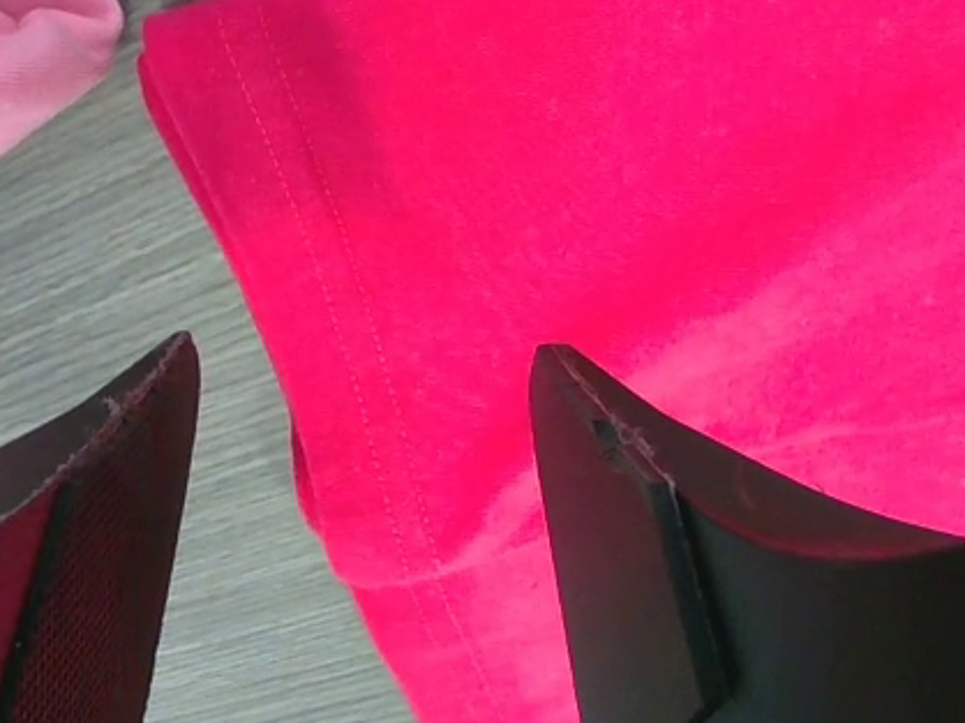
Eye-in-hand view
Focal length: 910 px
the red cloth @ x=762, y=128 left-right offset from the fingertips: Right 2.7 inches.
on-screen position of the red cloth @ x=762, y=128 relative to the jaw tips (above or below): Above.
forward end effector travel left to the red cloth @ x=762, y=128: 1.4 inches.
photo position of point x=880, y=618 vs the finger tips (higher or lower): Lower.
